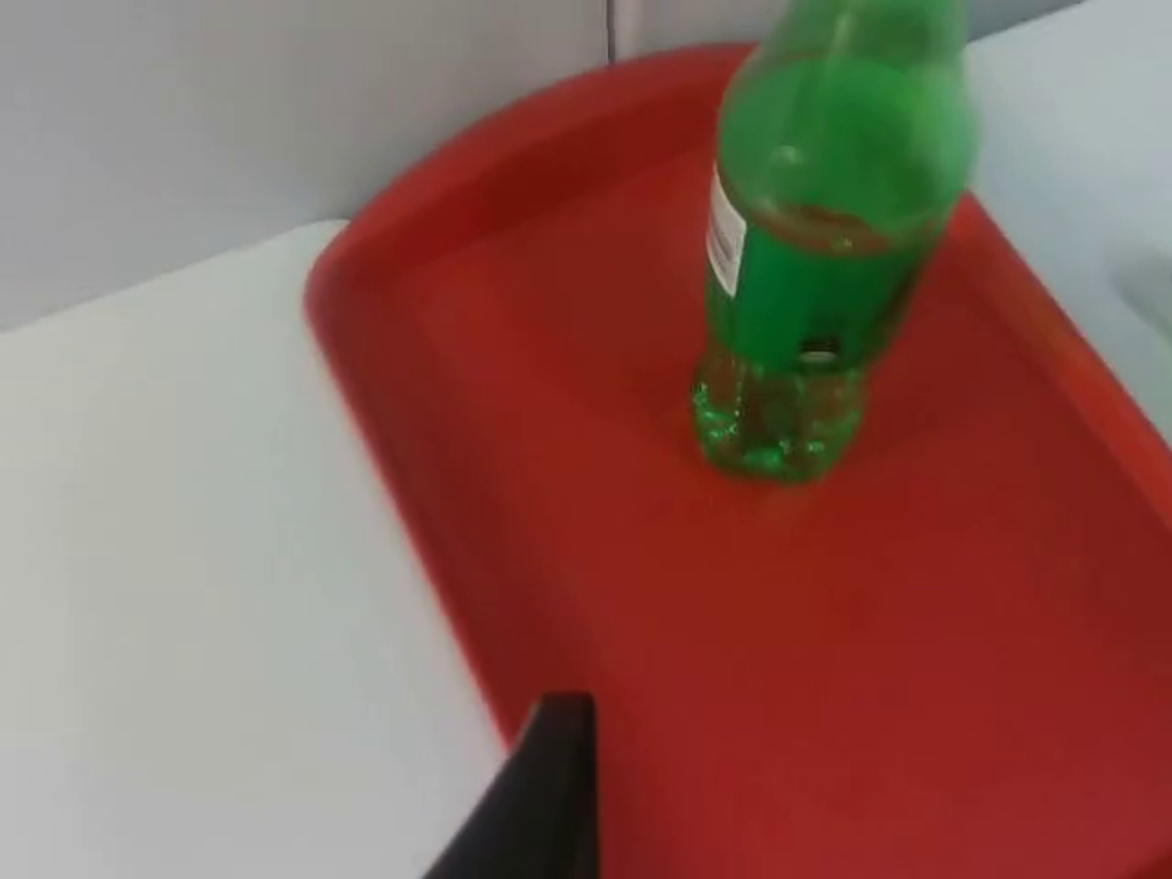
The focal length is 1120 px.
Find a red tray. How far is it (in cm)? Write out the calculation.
Location: (892, 669)
Endpoints: (468, 655), (1095, 361)
Size in the image = √((1095 - 468)² + (655 - 361)²) = 693 px
Real size ≈ 25.0 cm
Depth = focal length × real size / size in the image = 1120 × 25.0 / 693 = 40.4 cm
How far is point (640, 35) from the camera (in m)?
0.447
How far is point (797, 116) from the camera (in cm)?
24.9
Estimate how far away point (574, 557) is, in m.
0.402
